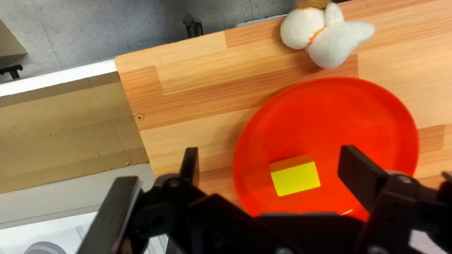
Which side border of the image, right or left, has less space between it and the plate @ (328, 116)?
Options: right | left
right

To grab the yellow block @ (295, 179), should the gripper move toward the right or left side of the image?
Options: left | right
right

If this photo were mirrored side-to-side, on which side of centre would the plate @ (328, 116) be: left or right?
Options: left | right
left

